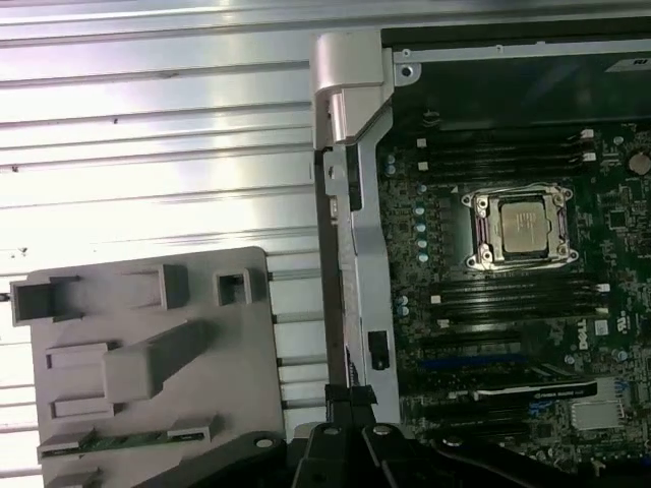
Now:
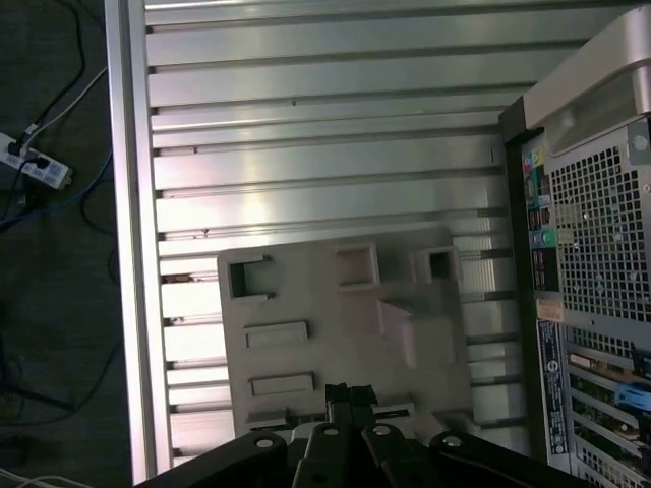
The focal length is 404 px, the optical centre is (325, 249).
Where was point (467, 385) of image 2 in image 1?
[279, 408]
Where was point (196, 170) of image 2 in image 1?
[15, 189]
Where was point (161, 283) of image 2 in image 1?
out of view
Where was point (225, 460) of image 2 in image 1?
on the gripper
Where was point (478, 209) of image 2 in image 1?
[297, 230]
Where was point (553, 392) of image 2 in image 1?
hidden
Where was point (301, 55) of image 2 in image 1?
[123, 74]
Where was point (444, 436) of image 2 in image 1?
on the gripper
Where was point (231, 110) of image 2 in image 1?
[52, 129]
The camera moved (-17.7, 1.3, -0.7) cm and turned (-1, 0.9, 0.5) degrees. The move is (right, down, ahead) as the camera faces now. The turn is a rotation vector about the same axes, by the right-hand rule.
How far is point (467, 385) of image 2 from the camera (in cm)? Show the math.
Same point in image 1: (279, 408)
Lens distortion: small
With the camera's turn undone = (279, 408) rotated by (1, -0.9, -0.5) degrees = (274, 401)
Parallax in x = 274 - 467 = -193 px
Pixels from centre = 274 - 325 = -51 px
Depth = (focal length * move right - pixels from centre * move ahead) / parallax = (404 * (-17.7) - (-51) * (-0.7)) / (-193) = (-7150.8 - 35.7) / (-193) = -7186.5 / (-193) = 37.2 cm
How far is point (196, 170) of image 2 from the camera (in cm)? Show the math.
Same point in image 1: (15, 189)
Lens distortion: small
With the camera's turn undone = (15, 189) rotated by (1, -0.9, -0.5) degrees = (3, 184)
Parallax in x = 3 - 196 = -193 px
Pixels from centre = 3 - 325 = -322 px
Depth = (focal length * move right - pixels from centre * move ahead) / parallax = (404 * (-17.7) - (-322) * (-0.7)) / (-193) = (-7150.8 - 225.4) / (-193) = -7376.2 / (-193) = 38.2 cm
